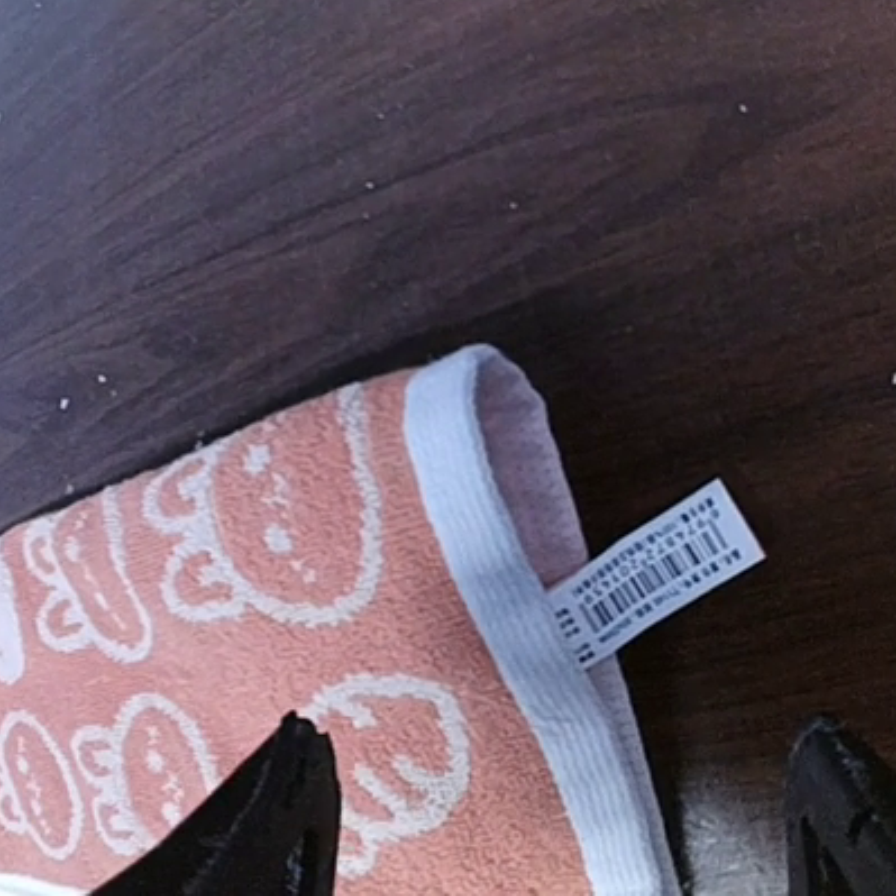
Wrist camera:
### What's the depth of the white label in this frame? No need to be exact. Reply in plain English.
The white label sits about 119 mm away.

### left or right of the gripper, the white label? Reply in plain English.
Right, that's it.

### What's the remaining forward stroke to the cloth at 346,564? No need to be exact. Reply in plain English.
Something like 36 mm.

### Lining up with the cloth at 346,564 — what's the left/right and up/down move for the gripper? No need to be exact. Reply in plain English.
That's 35 mm to the left and 5 mm up.

